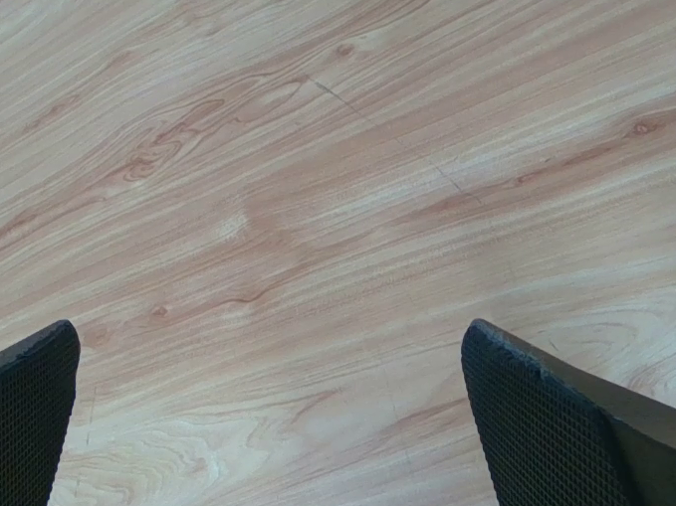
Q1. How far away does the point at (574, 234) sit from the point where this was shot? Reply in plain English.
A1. 292 mm, roughly.

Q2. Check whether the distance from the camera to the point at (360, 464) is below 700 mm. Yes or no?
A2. Yes.

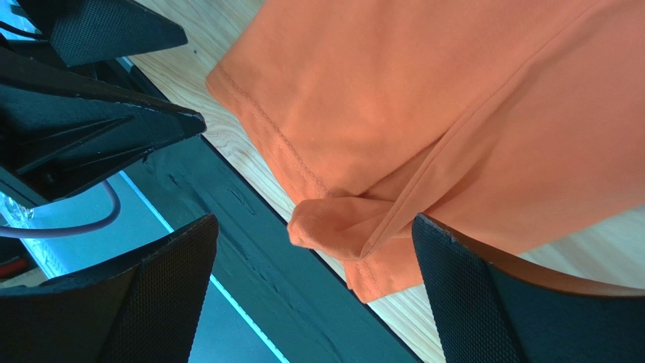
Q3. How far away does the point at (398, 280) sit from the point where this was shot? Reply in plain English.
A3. 216 mm, roughly.

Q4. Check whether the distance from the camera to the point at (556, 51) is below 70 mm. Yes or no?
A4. No.

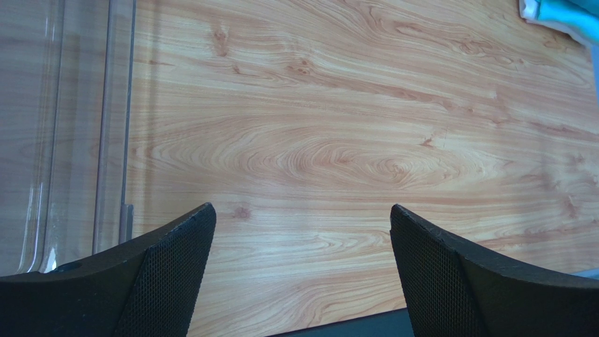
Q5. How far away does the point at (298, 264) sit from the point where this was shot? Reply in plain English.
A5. 308 mm, roughly.

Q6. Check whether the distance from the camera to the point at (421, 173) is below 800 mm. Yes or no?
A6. Yes.

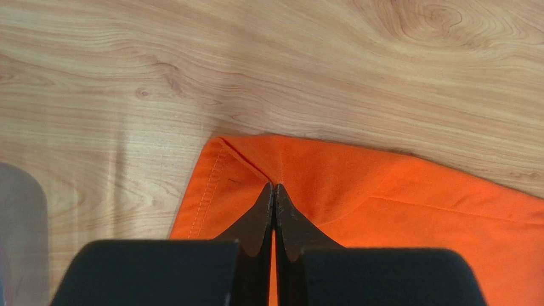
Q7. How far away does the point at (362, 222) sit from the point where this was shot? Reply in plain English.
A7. 234 mm, roughly.

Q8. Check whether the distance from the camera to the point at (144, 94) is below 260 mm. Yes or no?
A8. Yes.

